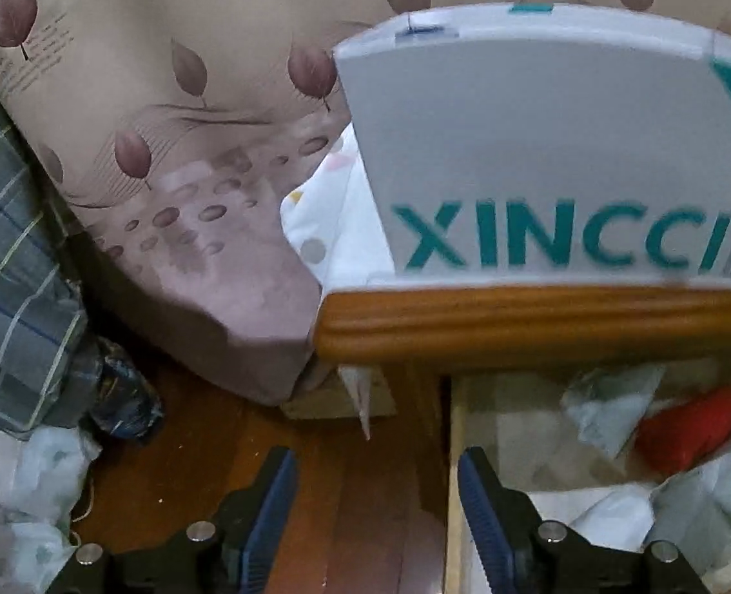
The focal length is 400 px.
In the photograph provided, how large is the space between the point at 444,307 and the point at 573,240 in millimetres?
70

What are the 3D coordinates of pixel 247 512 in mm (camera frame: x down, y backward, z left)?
(50, -80, 28)

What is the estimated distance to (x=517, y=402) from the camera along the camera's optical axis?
14.60 inches

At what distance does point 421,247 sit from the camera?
186mm

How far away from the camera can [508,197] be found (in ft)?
0.510

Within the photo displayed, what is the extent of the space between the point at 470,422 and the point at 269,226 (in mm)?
391

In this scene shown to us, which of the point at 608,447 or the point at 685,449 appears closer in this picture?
the point at 685,449

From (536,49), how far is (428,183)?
73 mm

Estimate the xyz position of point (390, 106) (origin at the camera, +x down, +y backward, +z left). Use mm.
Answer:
(-73, -140, -9)

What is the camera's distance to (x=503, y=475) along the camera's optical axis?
32.3 cm

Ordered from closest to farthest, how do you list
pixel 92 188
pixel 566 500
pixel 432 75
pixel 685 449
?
pixel 432 75 < pixel 685 449 < pixel 566 500 < pixel 92 188

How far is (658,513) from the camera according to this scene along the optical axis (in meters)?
0.227

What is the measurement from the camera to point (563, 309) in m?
0.170

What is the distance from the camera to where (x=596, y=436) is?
0.981ft

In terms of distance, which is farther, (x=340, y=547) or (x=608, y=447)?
(x=340, y=547)

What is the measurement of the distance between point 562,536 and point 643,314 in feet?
0.456

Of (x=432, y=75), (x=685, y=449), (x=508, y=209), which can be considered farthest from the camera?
(x=685, y=449)

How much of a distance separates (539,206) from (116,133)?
58.9 centimetres

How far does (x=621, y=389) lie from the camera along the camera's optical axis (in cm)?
30.5

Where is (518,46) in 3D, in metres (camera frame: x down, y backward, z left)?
(-0.088, -0.109, -0.051)

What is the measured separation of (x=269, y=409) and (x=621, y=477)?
67.0 centimetres

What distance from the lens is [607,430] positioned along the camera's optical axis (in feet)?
0.962
